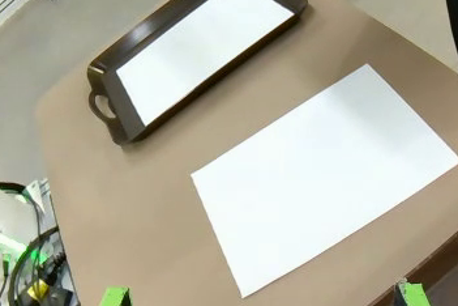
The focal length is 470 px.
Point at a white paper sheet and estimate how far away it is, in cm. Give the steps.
Position in the image: (312, 178)
Opposite edges: (217, 238), (415, 113)
Apparent size = sqrt((415 - 217)^2 + (238 - 113)^2) = 234 px
Actual size: about 29.5 cm
Depth = focal length * actual size / apparent size = 470 * 29.5 / 234 = 59.3 cm
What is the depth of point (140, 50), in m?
0.891
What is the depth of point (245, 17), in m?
0.814
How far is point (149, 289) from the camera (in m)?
0.586
